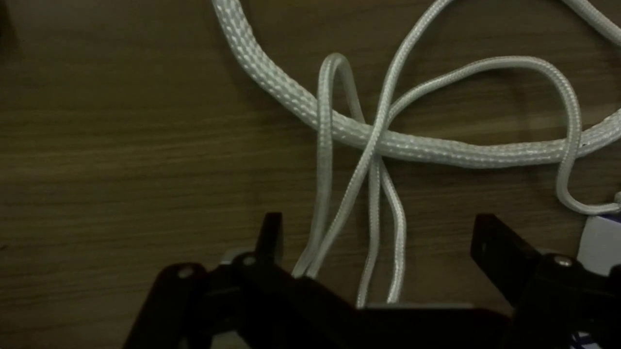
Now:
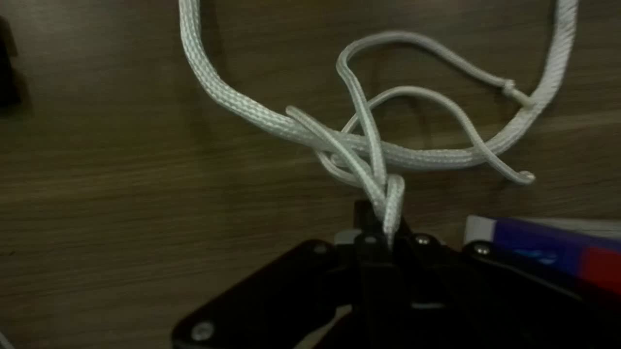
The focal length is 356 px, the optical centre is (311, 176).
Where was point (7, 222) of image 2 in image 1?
out of view
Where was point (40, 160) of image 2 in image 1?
[33, 123]
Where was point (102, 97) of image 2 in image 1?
[121, 34]
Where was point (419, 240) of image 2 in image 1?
on the gripper
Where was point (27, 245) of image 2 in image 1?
[23, 238]
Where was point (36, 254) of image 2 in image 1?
[36, 250]
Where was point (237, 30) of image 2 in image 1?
out of view
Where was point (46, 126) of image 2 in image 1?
[40, 74]
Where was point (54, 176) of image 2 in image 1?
[55, 146]
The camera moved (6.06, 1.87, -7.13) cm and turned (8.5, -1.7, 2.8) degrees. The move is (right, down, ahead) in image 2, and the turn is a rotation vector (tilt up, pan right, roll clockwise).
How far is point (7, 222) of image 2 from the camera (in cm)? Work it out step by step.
Same point in image 1: out of view, so can't triangulate
Estimated depth ≈ 26.0 cm
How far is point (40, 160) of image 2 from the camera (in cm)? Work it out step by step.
Same point in image 1: (33, 123)
Lens distortion: small
Without the rotation = (33, 123) rotated by (-8.5, 1.7, -2.8) degrees = (51, 190)
Disparity in y = 190 - 160 = 30 px
Pixels from centre = 190 - 176 = 14 px
Depth = (focal length · move down - pixels from centre · move ahead) / disparity = (356 · 1.87 - 14 · (-7.13)) / 30 = (665.72 - (-99.82)) / 30 = 765.54 / 30 = 25.5 cm
